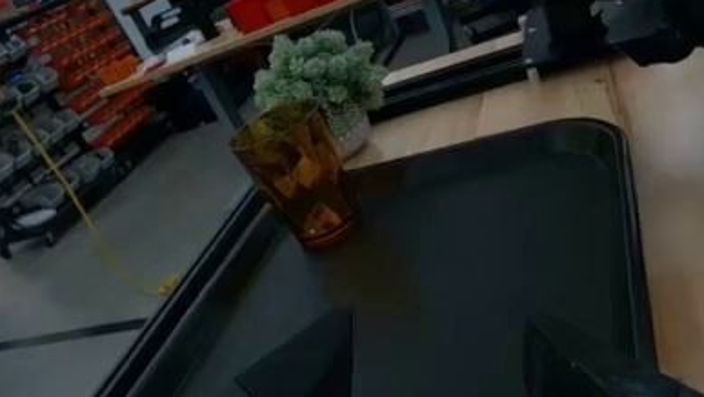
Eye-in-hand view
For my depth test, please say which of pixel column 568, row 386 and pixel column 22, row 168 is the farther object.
Pixel column 22, row 168.

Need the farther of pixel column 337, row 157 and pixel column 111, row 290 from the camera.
I think pixel column 111, row 290.

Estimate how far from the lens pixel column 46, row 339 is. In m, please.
Pixel column 46, row 339 sits about 2.99 m away.

